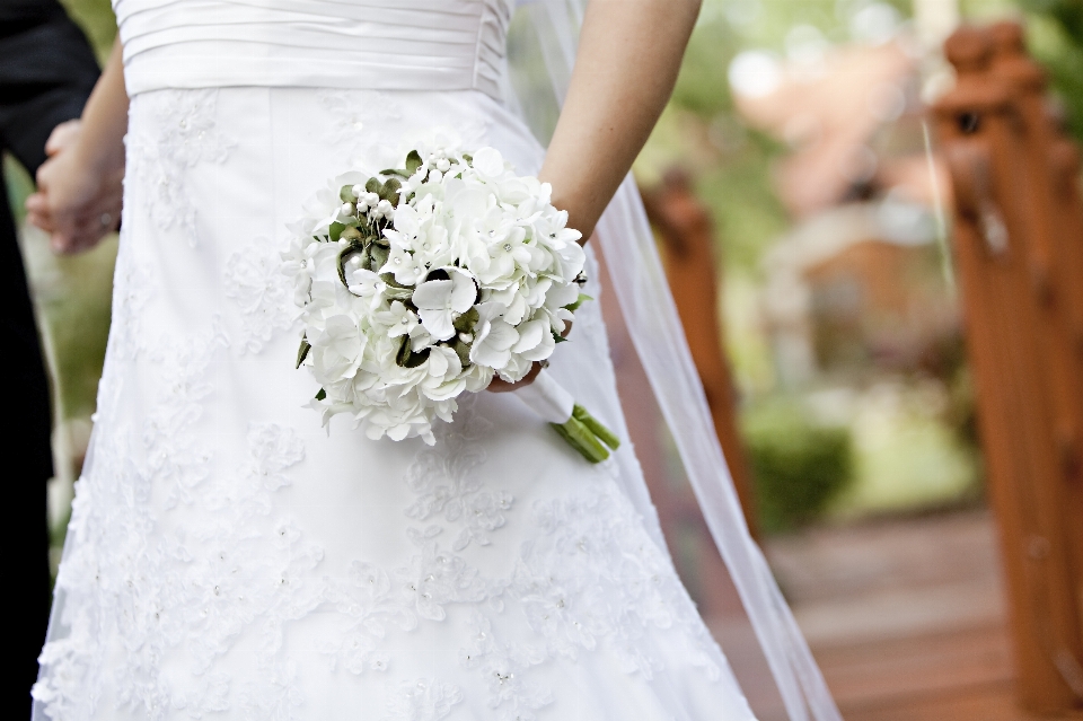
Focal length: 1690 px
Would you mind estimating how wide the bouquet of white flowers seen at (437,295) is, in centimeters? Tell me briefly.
The physical width of the bouquet of white flowers seen at (437,295) comes out to 21.1cm.
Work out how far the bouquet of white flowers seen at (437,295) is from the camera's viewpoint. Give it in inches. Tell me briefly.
The camera is separated from the bouquet of white flowers seen at (437,295) by 44.7in.
